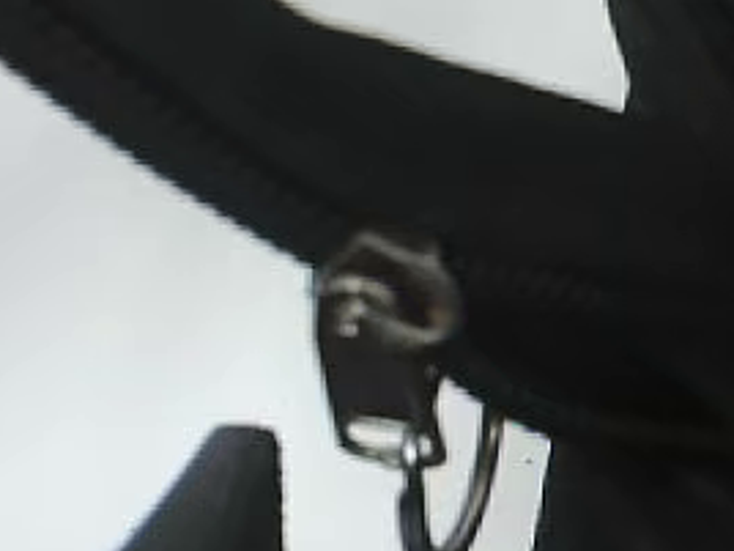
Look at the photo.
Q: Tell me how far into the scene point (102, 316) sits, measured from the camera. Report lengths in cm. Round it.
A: 36
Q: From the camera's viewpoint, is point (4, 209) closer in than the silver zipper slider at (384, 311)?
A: no
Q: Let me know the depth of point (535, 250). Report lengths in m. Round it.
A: 0.10
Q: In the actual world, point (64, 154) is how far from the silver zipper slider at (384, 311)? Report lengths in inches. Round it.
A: 11
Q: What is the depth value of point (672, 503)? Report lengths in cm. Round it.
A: 10
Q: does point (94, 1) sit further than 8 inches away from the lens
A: no
